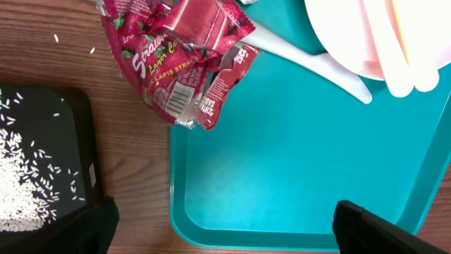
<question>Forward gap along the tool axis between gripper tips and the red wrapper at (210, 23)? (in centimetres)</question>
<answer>12.4 cm</answer>
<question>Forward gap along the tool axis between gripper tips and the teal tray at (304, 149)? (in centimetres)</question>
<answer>14.4 cm</answer>
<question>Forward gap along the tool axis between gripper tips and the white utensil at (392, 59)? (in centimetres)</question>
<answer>13.1 cm</answer>
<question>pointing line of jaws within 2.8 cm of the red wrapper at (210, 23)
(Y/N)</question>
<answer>N</answer>
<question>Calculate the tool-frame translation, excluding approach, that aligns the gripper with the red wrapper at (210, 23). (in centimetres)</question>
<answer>left 1.2 cm, then up 6.6 cm</answer>
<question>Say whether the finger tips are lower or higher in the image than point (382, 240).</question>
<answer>higher</answer>
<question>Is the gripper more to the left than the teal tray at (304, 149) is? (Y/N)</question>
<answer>Y</answer>
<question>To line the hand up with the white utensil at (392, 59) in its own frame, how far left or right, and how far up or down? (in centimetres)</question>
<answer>right 14.3 cm, then up 3.9 cm</answer>
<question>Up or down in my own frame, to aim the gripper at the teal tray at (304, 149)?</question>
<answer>down</answer>
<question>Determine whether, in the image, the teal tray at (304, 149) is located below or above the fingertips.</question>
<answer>above</answer>
